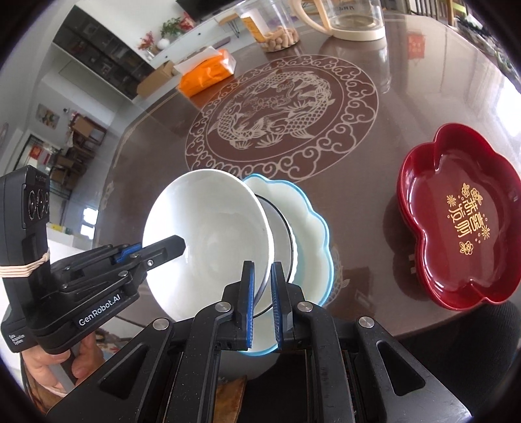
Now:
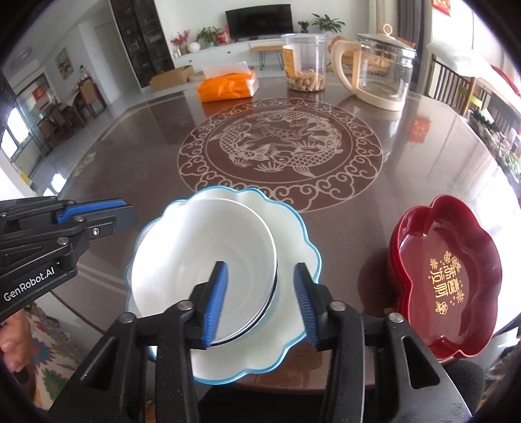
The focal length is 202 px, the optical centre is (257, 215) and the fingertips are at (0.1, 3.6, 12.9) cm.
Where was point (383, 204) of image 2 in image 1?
[388, 144]
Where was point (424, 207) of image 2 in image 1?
[426, 144]
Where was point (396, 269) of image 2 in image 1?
[406, 219]
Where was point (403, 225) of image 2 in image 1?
[407, 169]
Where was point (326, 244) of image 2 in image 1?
[339, 204]
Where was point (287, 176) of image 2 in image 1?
[287, 145]
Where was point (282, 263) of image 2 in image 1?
[298, 233]
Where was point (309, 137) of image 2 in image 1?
[298, 96]
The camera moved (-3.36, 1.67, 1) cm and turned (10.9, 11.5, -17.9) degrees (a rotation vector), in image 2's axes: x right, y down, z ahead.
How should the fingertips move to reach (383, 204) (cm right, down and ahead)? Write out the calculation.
In image 1: (388, 144)
Lens distortion: too large to triangulate
Estimated depth: about 22.3 cm
Right of the camera: about 16.1 cm
Down from the camera: about -1.4 cm
Offset = (right, down, depth) - fingertips = (16.1, -1.4, 22.3) - (0.1, 3.6, 12.9) = (16.0, -5.0, 9.4) cm
Between the fingers? no
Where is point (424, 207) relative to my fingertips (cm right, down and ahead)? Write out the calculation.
In image 1: (426, 144)
Lens distortion: significant, but it mostly cancels in the depth
Corrected for the turn = (426, 144) rotated by (-10.9, -11.5, 17.9) degrees = (370, 231)
Disparity in x = 370 - 424 = -54 px
Pixels from centre = 370 - 257 = 113 px
Depth = (focal length * move right - pixels from centre * move ahead) / disparity = (202 * (-3.36) - 113 * 1) / (-54) = (-678.72 - 113) / (-54) = -791.72 / (-54) = 14.7 cm
Right of the camera: about 16.3 cm
Down from the camera: about -0.8 cm
Offset = (right, down, depth) - fingertips = (16.3, -0.8, 14.7) - (0.1, 3.6, 12.9) = (16.2, -4.4, 1.8) cm
Between the fingers? no
